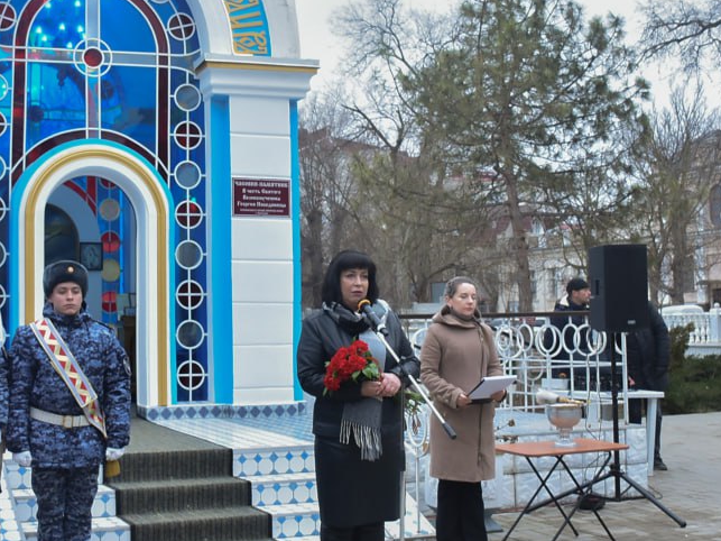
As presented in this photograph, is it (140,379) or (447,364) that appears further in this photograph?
(140,379)

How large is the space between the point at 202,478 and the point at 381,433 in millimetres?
2393

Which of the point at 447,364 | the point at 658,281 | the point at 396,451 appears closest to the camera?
the point at 396,451

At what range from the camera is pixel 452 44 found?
2917 centimetres

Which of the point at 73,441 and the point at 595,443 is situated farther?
the point at 595,443

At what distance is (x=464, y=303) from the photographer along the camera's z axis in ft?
23.3

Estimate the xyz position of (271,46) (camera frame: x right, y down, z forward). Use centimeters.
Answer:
(-84, -214, 1053)

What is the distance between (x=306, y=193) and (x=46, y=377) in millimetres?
30349

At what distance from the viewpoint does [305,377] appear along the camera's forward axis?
5681mm

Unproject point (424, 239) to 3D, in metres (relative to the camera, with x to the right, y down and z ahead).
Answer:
(1.67, -0.83, 29.96)

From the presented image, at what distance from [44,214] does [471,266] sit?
21.0 metres

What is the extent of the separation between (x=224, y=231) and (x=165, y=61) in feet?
5.72

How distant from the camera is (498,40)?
86.2 ft

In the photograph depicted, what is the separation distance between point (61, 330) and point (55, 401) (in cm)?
39

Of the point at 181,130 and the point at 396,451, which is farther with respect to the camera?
the point at 181,130

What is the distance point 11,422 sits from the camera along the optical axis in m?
5.94

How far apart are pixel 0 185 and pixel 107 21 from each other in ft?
6.22

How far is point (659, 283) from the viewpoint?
86.5ft

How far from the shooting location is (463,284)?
23.3ft

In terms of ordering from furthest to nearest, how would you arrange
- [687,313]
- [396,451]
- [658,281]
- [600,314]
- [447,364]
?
[687,313] > [658,281] > [600,314] > [447,364] > [396,451]

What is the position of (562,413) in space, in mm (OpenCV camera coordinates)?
(1445, 1026, 8328)

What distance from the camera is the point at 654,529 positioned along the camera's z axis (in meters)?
8.35

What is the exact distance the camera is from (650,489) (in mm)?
9907
